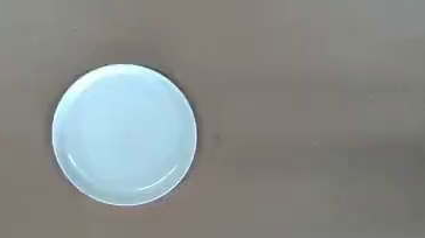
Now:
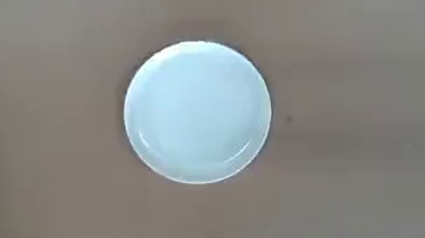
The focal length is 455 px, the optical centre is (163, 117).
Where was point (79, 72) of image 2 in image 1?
[8, 98]
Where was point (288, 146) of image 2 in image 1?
[219, 164]
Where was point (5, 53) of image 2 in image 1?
out of view
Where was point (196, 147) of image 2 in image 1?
[127, 169]
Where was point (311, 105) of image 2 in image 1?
[237, 123]
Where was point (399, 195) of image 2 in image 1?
[330, 209]
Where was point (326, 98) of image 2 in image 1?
[252, 116]
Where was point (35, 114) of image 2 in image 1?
out of view
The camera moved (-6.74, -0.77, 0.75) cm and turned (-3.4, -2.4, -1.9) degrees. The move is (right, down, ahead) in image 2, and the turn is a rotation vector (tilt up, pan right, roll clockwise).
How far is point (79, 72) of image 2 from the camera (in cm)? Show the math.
Same point in image 1: (8, 98)
Lens distortion: small
Without the rotation = (8, 98) rotated by (3.4, 2.4, 1.9) degrees = (29, 67)
Parallax in x = 29 - 79 = -50 px
Pixels from centre = 29 - 163 = -134 px
Depth = (focal length × move right - pixels from centre × move ahead) / parallax = (455 × (-6.74) - (-134) × 0.75) / (-50) = (-3066.7 - (-100.5)) / (-50) = -2966.2 / (-50) = 59.3 cm
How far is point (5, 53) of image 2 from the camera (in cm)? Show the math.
Same point in image 1: out of view, so can't triangulate
Estimated depth ≈ 58.4 cm
